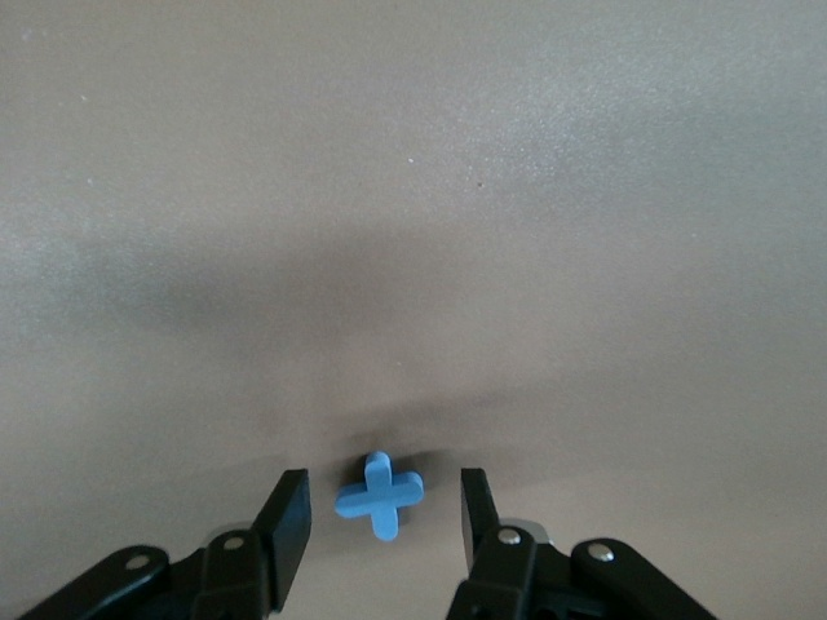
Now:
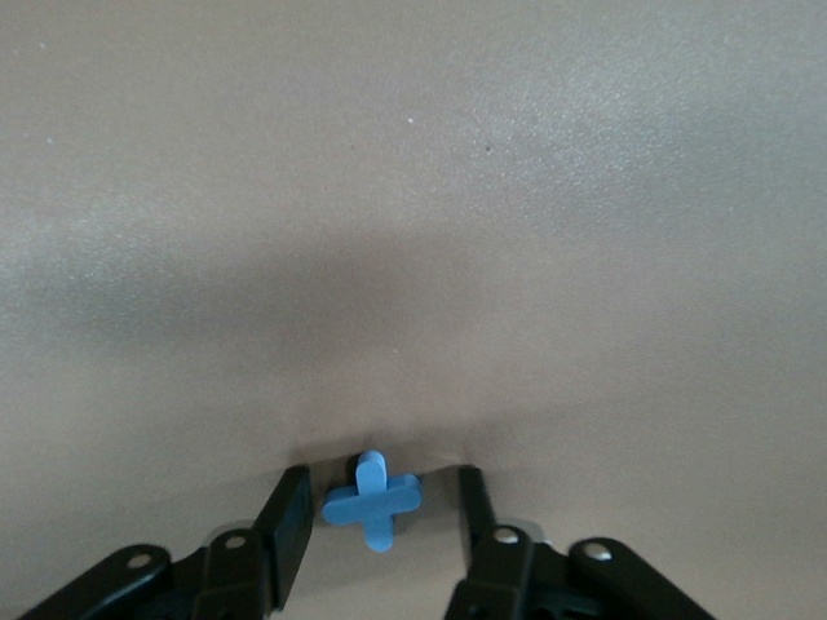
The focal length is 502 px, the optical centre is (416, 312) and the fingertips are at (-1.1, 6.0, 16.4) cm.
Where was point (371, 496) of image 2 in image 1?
[378, 492]
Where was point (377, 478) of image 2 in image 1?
[384, 476]
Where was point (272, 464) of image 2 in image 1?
[274, 448]
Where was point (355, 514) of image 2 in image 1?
[364, 508]
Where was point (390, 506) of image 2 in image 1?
[396, 501]
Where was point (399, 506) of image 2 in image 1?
[404, 501]
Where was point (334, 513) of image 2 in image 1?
[343, 507]
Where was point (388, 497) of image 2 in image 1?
[393, 493]
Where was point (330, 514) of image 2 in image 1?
[340, 508]
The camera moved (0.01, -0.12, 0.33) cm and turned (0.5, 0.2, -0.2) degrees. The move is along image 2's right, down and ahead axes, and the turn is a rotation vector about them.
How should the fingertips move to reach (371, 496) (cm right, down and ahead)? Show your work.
Same point in image 1: (378, 492)
Lens distortion: small
With the camera's turn undone = (378, 492) rotated by (-0.5, -0.2, 0.2) degrees = (375, 497)
Parallax in x = 375 - 371 = 4 px, too small to triangulate
Depth ≈ 14.9 cm
Right of the camera = (x - centre x) × depth / focal length = (371 - 416) × 14.9 / 502 = -1.3 cm
Down from the camera = (y - centre y) × depth / focal length = (496 - 312) × 14.9 / 502 = 5.5 cm
Offset = (right, down, depth) - fingertips = (-1.3, 5.5, 14.9) - (-1.1, 6.0, 16.4) = (-0.2, -0.5, -1.5) cm
Between the fingers? yes
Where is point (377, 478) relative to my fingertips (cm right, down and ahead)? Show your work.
Same point in image 1: (384, 476)
Lens distortion: small
With the camera's turn undone = (384, 476) rotated by (-0.5, -0.2, 0.2) degrees = (382, 481)
Parallax in x = 382 - 377 = 5 px, too small to triangulate
Depth ≈ 14.8 cm
Right of the camera = (x - centre x) × depth / focal length = (377 - 416) × 14.8 / 502 = -1.1 cm
Down from the camera = (y - centre y) × depth / focal length = (478 - 312) × 14.8 / 502 = 4.9 cm
Offset = (right, down, depth) - fingertips = (-1.1, 4.9, 14.8) - (-1.1, 6.0, 16.4) = (0.0, -1.1, -1.6) cm
Between the fingers? maybe
